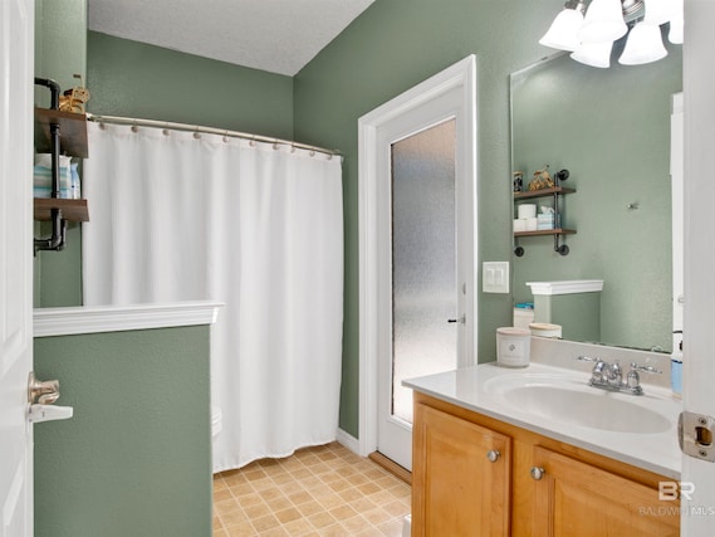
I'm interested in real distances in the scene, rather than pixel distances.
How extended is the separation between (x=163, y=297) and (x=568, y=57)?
2.12 meters

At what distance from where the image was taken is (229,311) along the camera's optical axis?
7.83 ft

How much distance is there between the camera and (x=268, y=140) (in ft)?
8.19

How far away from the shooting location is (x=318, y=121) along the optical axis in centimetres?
302

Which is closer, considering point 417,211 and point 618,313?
point 618,313

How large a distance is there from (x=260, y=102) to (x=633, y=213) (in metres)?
2.68

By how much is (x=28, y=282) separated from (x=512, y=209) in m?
1.58

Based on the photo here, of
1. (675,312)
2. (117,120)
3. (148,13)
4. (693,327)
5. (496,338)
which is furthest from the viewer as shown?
(148,13)

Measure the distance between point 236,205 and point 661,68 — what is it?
77.8 inches

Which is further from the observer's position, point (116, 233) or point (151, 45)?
point (151, 45)

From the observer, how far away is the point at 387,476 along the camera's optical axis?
2.33m

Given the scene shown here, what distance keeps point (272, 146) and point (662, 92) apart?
1.91 meters

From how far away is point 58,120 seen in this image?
133 centimetres

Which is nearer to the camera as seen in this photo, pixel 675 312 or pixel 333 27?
pixel 675 312

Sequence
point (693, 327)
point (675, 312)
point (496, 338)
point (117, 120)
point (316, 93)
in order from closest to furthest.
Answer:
point (693, 327)
point (675, 312)
point (496, 338)
point (117, 120)
point (316, 93)

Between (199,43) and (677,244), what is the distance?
9.53ft

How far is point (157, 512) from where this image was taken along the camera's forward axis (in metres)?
1.37

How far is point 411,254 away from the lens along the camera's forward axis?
2344 millimetres

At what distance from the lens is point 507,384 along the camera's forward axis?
56.2 inches

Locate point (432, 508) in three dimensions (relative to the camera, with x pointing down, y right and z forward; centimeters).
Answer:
(75, 23, 133)

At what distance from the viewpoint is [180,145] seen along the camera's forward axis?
2286 mm

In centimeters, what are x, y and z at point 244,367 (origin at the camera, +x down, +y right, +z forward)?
(58, -66, 245)

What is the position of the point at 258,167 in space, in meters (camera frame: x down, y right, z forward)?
(-0.60, -0.60, 2.52)
